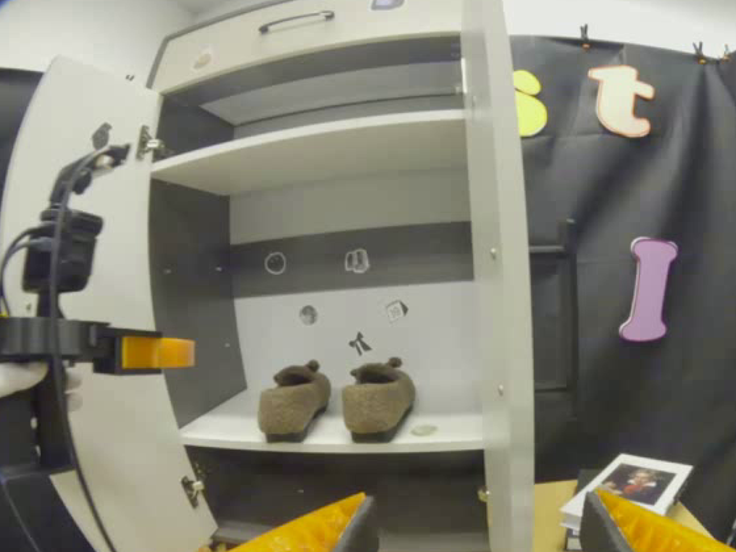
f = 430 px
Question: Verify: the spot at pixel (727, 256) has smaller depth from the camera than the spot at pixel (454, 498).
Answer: no

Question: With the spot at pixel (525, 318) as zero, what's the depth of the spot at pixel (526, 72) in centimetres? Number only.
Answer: 78.6

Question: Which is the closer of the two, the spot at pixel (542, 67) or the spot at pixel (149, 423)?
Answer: spot at pixel (149, 423)

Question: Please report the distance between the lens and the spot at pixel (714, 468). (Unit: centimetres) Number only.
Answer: 76.0

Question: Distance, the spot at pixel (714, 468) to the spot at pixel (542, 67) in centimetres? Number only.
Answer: 141.5

